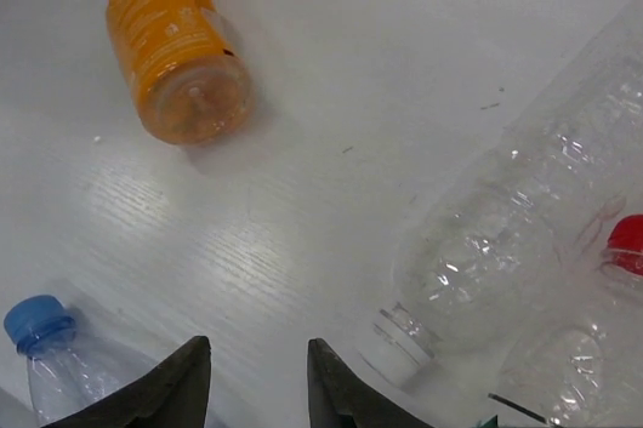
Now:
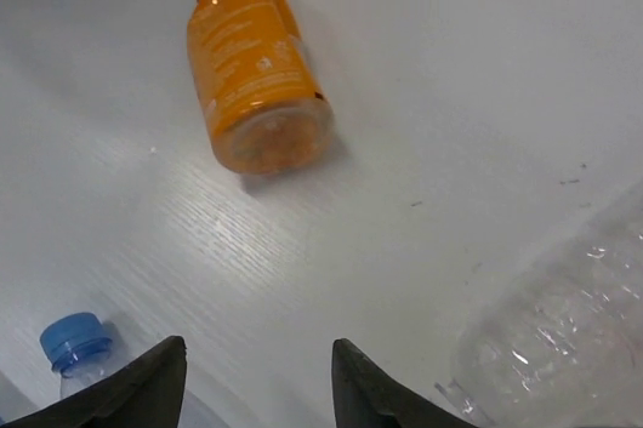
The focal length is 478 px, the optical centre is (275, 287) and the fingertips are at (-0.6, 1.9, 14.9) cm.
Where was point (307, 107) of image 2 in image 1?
[220, 65]
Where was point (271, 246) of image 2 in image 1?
[215, 211]
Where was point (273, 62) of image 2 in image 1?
[179, 27]
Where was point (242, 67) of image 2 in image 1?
[152, 36]
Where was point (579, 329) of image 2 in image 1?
[506, 234]
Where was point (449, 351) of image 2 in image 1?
[393, 278]
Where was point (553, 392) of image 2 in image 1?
[491, 300]
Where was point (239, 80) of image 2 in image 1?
[151, 48]
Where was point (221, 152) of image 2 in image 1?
[152, 124]
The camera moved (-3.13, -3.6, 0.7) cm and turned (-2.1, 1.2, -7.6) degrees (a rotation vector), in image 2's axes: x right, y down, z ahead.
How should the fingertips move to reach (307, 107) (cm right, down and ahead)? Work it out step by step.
Same point in image 1: (220, 65)
Lens distortion: small
With the camera's turn undone = (220, 65) rotated by (2.1, -1.2, 7.6) degrees = (240, 37)
Shift in y = 37 − 107 = -70 px
Pixels from centre = 37 − 287 = -250 px
Depth = (focal length × move down − pixels from centre × move ahead) ÷ shift = (478 × (-3.6) − (-250) × 0.7) ÷ (-70) = (-1720.8 − (-175)) ÷ (-70) = -1545.8 ÷ (-70) = 22.1 cm
Right of the camera = (x − centre x) × depth ÷ focal length = (307 − 275) × 22.1 ÷ 478 = 1.5 cm
Down from the camera = (y − centre y) × depth ÷ focal length = (107 − 287) × 22.1 ÷ 478 = -8.3 cm
From the fingertips = (right, down, depth) − fingertips = (1.5, -8.3, 22.1) − (-0.6, 1.9, 14.9) = (2.1, -10.2, 7.2) cm
Would the fingertips close on that exact spot? no
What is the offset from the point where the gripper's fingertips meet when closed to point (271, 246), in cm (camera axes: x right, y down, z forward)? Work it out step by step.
Same point in image 1: (215, 211)
Lens distortion: small
With the camera's turn undone = (215, 211) rotated by (2.1, -1.2, 7.6) degrees = (216, 185)
Shift in y = 185 − 246 = -61 px
Pixels from centre = 185 − 287 = -102 px
Depth = (focal length × move down − pixels from centre × move ahead) ÷ shift = (478 × (-3.6) − (-102) × 0.7) ÷ (-61) = (-1720.8 − (-71.4)) ÷ (-61) = -1649.4 ÷ (-61) = 27.0 cm
Right of the camera = (x − centre x) × depth ÷ focal length = (271 − 275) × 27.0 ÷ 478 = -0.2 cm
Down from the camera = (y − centre y) × depth ÷ focal length = (246 − 287) × 27.0 ÷ 478 = -2.3 cm
From the fingertips = (right, down, depth) − fingertips = (-0.2, -2.3, 27.0) − (-0.6, 1.9, 14.9) = (0.4, -4.2, 12.1) cm
Would the fingertips close on that exact spot? no
